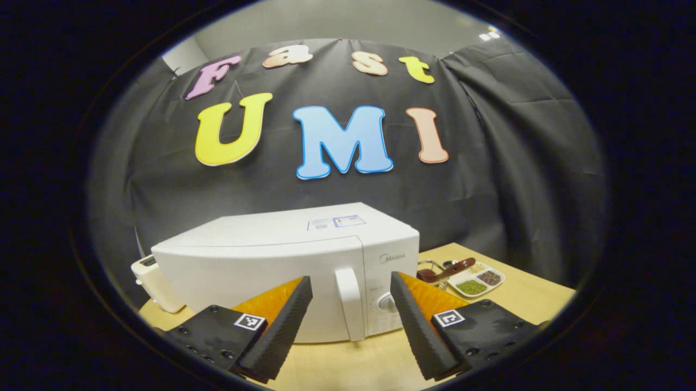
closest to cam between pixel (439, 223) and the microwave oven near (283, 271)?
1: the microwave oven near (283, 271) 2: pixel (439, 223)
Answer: 1
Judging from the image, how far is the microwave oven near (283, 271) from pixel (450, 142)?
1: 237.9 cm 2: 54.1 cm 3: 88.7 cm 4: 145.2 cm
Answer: 3
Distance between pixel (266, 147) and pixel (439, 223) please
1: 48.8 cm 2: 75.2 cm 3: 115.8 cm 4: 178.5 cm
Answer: 2
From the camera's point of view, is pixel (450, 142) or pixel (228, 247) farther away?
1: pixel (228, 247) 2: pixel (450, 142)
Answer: 2
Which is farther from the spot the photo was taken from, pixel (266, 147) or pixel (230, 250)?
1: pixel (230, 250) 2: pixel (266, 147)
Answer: 2
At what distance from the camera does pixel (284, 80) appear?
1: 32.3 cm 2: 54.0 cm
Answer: 2
